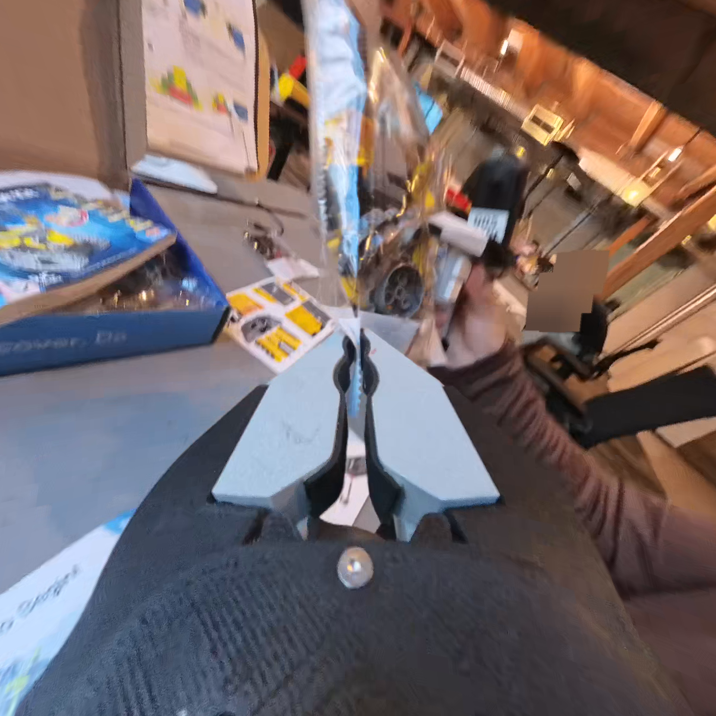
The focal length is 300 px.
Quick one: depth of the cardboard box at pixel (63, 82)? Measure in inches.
approximately 11.6 inches
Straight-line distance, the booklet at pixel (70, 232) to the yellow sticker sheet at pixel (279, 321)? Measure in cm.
approximately 22.0 centimetres
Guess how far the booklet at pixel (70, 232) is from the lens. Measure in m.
approximately 0.250 metres
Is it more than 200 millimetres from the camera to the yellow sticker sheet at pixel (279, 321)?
yes
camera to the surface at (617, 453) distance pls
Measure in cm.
approximately 327.8 centimetres
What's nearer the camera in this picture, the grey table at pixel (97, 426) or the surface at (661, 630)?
the grey table at pixel (97, 426)
